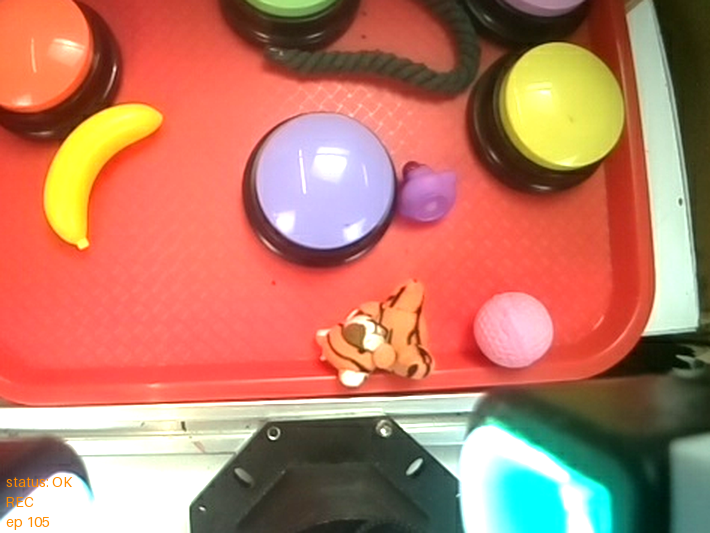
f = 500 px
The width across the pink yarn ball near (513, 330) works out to 0.046 m.
